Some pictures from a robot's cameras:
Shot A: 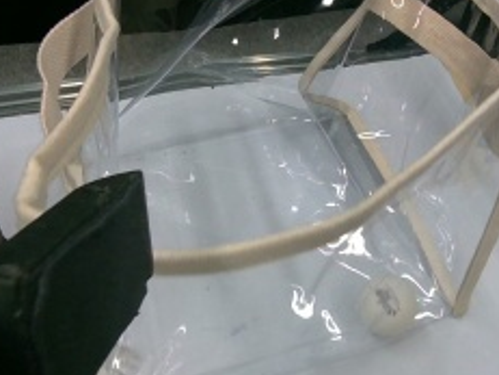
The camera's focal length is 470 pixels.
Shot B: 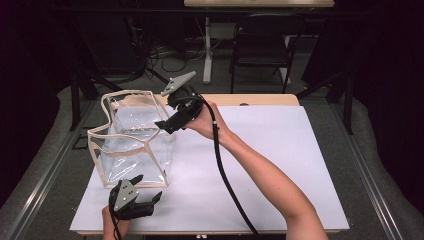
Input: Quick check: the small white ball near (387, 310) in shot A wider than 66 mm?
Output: Nope
